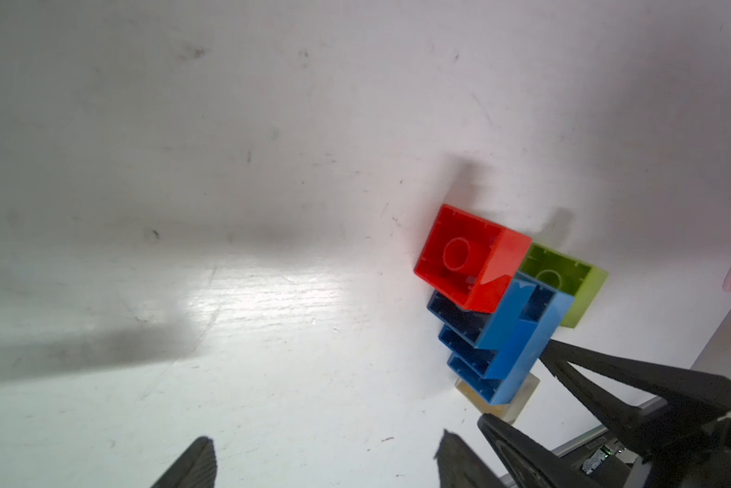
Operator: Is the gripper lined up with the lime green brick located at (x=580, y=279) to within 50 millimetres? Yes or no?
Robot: no
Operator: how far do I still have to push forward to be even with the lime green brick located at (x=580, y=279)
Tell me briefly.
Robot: Approximately 72 millimetres.
